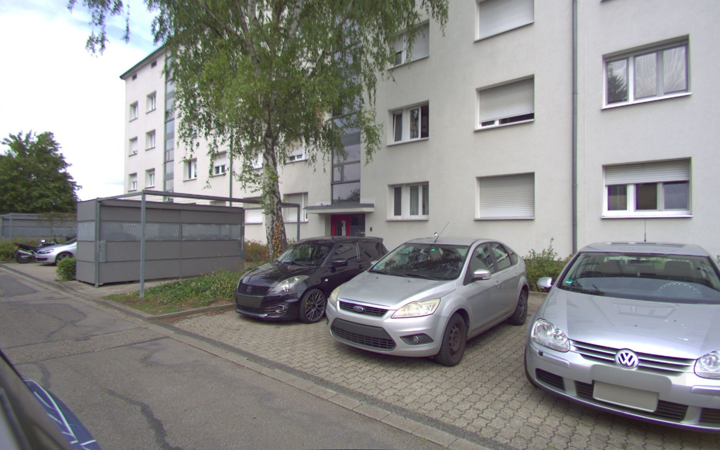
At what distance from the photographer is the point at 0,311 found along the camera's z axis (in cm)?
710

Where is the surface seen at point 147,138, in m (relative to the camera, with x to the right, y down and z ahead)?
(-15.74, -6.31, 28.51)

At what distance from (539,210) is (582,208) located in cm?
103

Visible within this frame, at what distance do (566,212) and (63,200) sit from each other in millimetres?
29430

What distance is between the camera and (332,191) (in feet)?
52.3

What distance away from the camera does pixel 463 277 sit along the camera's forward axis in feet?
15.6

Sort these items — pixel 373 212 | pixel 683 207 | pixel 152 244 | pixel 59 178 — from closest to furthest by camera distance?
1. pixel 683 207
2. pixel 152 244
3. pixel 373 212
4. pixel 59 178

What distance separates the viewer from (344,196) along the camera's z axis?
1712cm

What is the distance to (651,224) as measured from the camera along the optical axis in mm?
9003

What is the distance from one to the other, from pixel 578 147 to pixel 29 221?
26.7m

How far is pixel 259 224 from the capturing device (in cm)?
1920

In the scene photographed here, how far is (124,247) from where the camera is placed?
34.0 feet

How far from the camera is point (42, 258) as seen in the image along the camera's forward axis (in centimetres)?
1669

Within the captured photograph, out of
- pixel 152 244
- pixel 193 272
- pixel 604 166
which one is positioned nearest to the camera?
pixel 604 166

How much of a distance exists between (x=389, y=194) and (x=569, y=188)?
5.97 metres

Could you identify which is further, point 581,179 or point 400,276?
point 581,179

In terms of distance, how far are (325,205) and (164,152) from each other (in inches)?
645

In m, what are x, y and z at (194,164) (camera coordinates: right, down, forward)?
(-10.37, -3.73, 24.22)

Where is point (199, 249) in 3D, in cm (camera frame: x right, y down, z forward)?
(-497, 82, 1200)

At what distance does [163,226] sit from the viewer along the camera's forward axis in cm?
1118

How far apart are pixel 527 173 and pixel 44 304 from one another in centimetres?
1254

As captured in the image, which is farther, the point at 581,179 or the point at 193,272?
the point at 193,272
